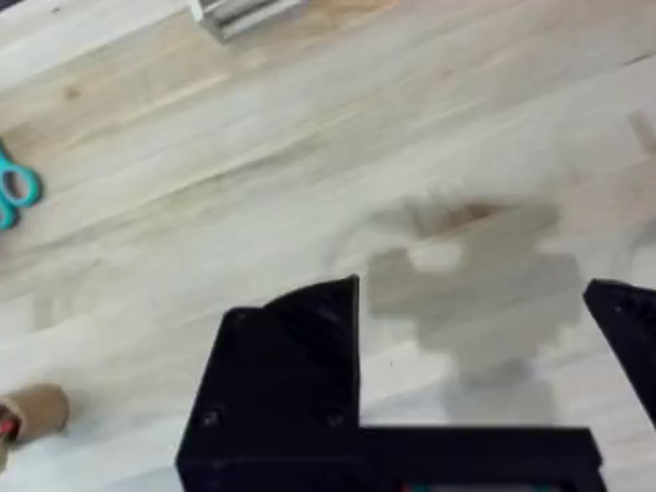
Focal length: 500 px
Tell me how far into the scene the spot at (10,103) sits, measured from the camera. [cm] No need to be exact. Just the number.
59
Roughly how far is the spot at (197,63) from the spot at (194,73) in the actual scene? [cm] No need to be exact. Just the number.
1
Which is nearer to the camera, would you say: the spot at (194,73) or the spot at (599,257)?
spot at (599,257)
need distance the spot at (427,29) to the spot at (599,257)
[cm] No need to be exact. Just the number.
28
Estimate the distance from the camera to the spot at (427,29). [cm] No need to be exact. Just the number.
49
Is the spot at (52,276) nearer to the point the photo was taken from than the spot at (361,137)? Yes or no?
No.
Please report the distance between the lens and the spot at (197,63). [cm] No need to be exact. Just the number.
54
